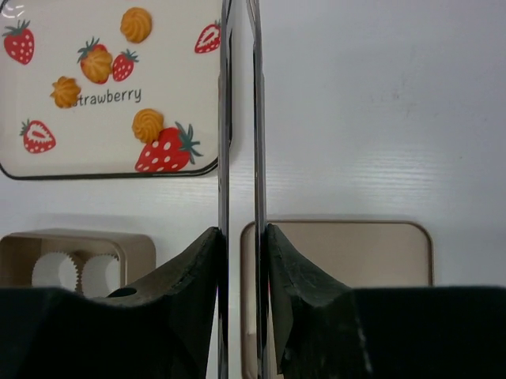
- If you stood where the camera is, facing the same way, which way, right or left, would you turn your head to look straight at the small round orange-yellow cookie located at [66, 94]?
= left
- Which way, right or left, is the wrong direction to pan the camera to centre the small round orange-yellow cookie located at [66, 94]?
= right
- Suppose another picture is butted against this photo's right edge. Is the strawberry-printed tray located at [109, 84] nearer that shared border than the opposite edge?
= no
